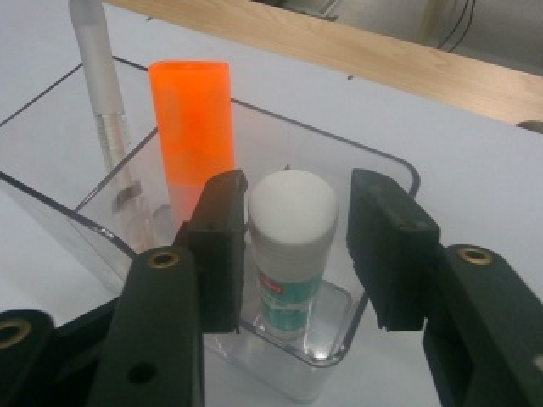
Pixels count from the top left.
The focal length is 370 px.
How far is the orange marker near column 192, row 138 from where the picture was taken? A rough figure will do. Around 5 inches.
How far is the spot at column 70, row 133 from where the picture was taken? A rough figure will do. Around 6 inches.
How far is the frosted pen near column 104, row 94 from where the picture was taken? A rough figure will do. Around 5 inches.
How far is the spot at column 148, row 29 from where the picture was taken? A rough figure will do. Around 13 inches.
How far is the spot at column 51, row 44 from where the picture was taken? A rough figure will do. Around 13 inches.
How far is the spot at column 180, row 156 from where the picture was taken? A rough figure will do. Around 5 inches.
